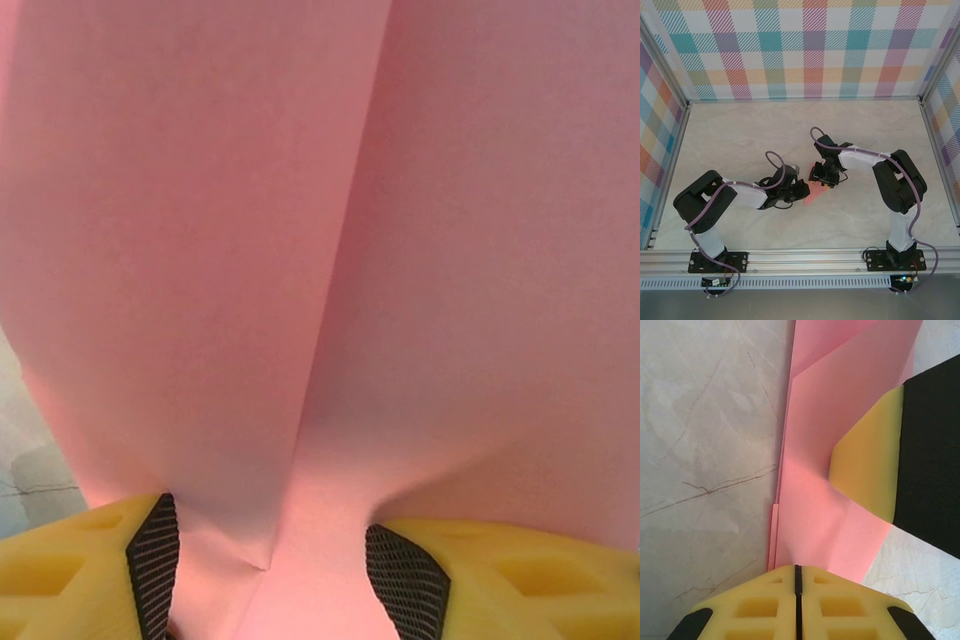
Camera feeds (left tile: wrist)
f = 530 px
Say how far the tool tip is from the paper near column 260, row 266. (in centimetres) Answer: It measures 5.0 centimetres.
